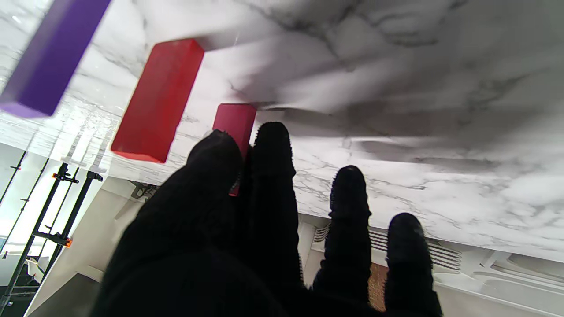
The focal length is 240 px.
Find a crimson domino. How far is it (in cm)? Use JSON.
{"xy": [235, 120], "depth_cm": 11.4}
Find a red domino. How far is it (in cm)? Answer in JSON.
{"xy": [158, 99], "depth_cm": 7.4}
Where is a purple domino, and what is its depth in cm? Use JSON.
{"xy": [48, 57], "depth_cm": 5.1}
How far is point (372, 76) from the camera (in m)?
0.077
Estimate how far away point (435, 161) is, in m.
0.125
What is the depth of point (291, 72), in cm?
8.5
